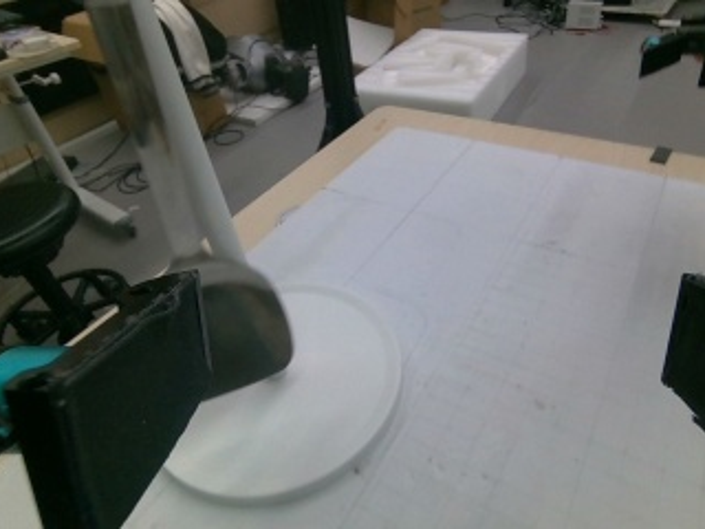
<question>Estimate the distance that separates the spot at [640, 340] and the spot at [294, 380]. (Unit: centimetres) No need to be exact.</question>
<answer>Looks like 29 cm.</answer>
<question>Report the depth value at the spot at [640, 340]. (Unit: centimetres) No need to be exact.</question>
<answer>Roughly 39 cm from the viewpoint.</answer>
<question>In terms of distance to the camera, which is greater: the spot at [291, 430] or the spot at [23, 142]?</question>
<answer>The spot at [23, 142].</answer>
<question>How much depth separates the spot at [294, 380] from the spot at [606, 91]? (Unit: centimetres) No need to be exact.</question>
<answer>191 cm farther.</answer>
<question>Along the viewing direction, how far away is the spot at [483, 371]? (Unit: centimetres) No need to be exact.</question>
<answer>39 cm, roughly.</answer>
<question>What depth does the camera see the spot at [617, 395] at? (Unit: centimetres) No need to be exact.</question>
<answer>Approximately 35 cm.</answer>
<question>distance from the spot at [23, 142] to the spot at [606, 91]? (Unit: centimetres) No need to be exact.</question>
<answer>Around 254 cm.</answer>
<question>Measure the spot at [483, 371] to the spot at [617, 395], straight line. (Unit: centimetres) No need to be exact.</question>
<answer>10 cm</answer>
